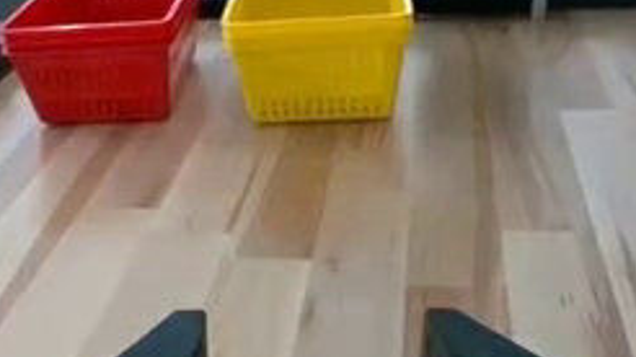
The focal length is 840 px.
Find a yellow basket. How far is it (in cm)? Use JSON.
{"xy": [303, 81], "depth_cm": 52.6}
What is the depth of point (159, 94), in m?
0.561
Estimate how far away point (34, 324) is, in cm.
38.2
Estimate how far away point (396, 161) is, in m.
0.492
